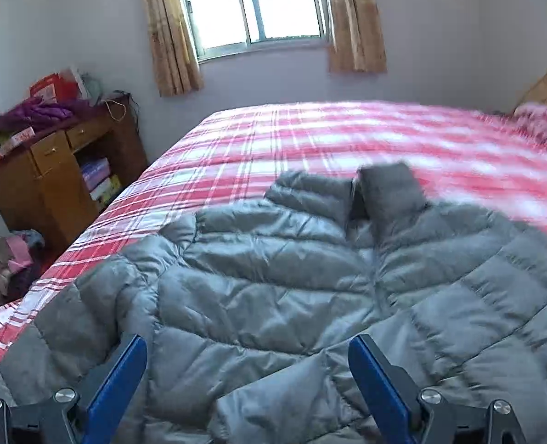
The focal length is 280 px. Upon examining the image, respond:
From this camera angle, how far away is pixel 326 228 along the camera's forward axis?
279 mm

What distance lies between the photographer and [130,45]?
1.663 metres

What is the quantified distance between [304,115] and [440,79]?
4.981 feet

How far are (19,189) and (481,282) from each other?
1762mm

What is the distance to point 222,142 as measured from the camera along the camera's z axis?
2.332 ft

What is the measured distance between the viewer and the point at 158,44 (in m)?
1.612

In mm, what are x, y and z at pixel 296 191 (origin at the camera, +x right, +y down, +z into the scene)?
(28, -37, 341)

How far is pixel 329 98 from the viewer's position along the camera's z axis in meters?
1.859

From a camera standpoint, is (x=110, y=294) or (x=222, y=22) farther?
(x=222, y=22)

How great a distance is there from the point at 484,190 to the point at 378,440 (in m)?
0.450

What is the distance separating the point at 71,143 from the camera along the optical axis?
128.9 cm

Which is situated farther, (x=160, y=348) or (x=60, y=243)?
(x=60, y=243)

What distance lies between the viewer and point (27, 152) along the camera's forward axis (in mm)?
959

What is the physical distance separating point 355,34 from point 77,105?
5.799 feet

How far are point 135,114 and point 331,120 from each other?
5.835 ft

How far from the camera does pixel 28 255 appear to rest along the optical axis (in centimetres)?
105.6

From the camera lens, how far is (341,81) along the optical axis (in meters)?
1.778

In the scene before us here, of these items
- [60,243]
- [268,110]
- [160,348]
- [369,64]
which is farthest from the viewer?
[369,64]

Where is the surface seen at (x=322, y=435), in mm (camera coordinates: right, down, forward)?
(29, 109, 116)

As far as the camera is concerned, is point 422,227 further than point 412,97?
No

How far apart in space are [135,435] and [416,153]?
62.9cm

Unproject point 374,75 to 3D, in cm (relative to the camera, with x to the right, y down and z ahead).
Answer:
(71.4, -103.5, 171.4)

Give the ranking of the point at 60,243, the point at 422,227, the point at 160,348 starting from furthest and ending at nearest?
the point at 60,243
the point at 422,227
the point at 160,348
